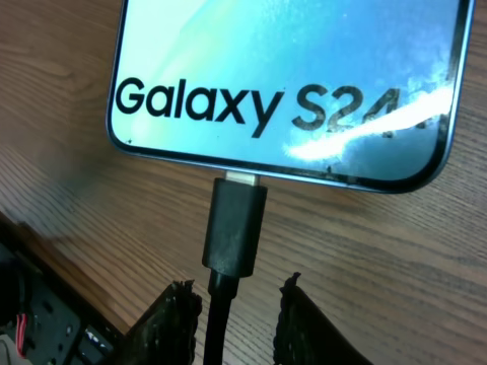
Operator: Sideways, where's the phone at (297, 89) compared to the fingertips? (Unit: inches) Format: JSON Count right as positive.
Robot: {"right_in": 0.5}
